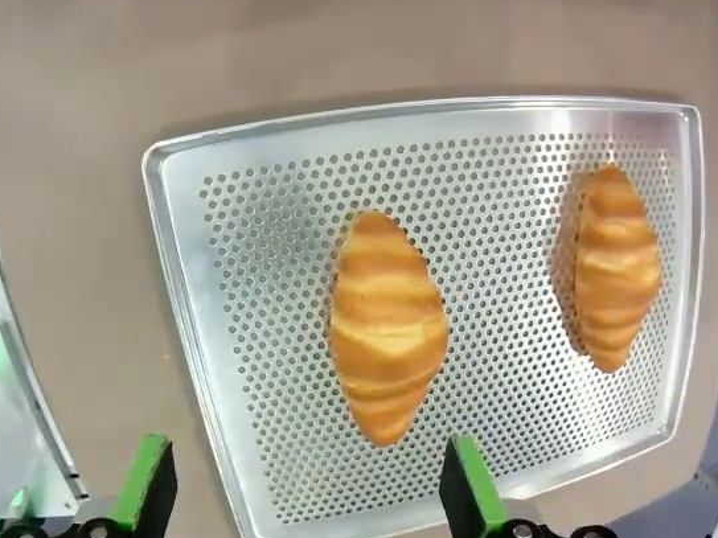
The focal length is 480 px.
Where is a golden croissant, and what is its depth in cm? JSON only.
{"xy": [618, 258], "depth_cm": 25.9}
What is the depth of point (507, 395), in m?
0.327
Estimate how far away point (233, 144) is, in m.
0.258
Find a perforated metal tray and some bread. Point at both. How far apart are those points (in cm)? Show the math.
Perforated metal tray: at (253, 202), depth: about 27.0 cm
Bread: at (389, 340), depth: about 25.1 cm
Difference in the image plane: about 10.8 cm
Depth difference = 27.0 - 25.1 = 1.9 cm
Distance = sqrt(difference in the image plane^2 + depth difference^2) = sqrt(10.8^2 + 1.9^2) = 11.0 cm
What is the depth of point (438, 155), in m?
0.271
